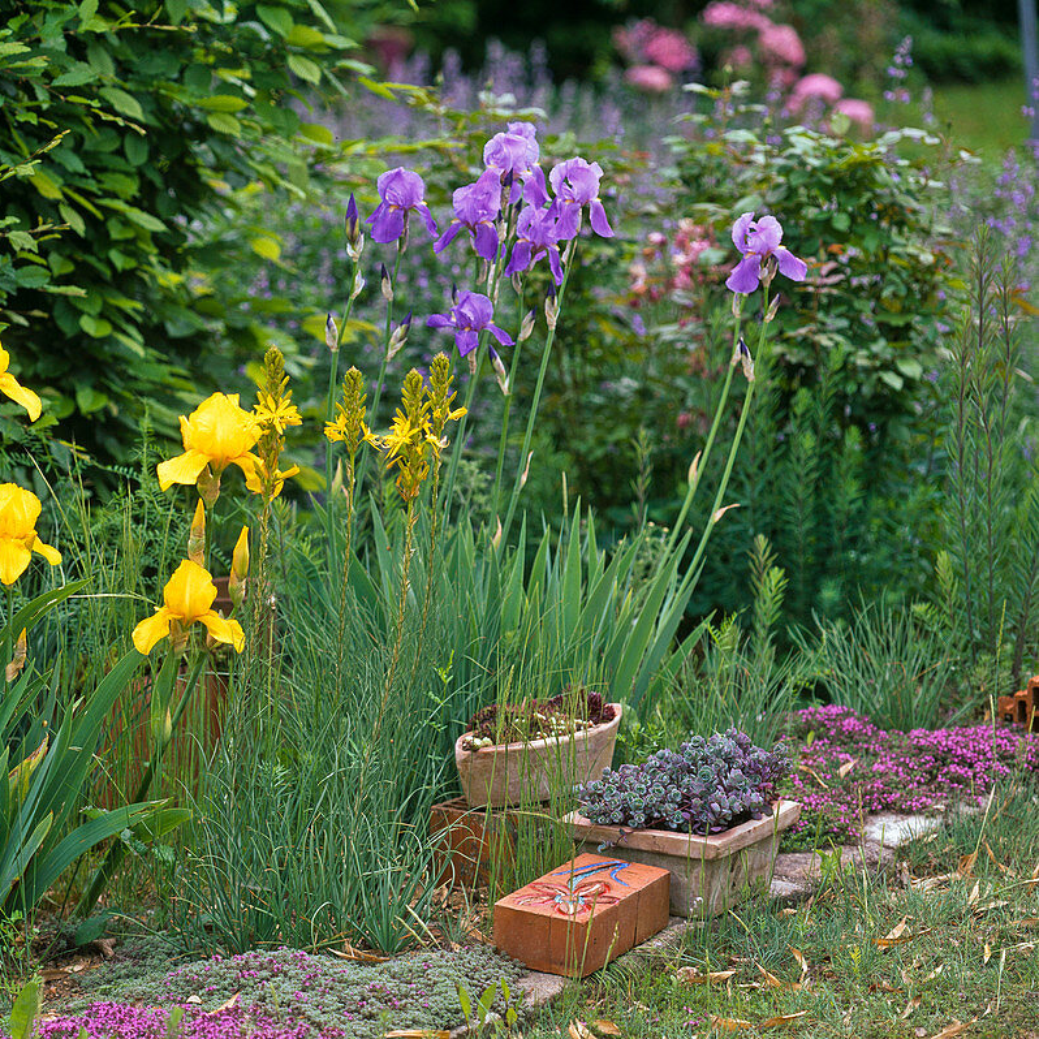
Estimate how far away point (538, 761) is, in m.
5.35
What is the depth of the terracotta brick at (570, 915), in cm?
468.0
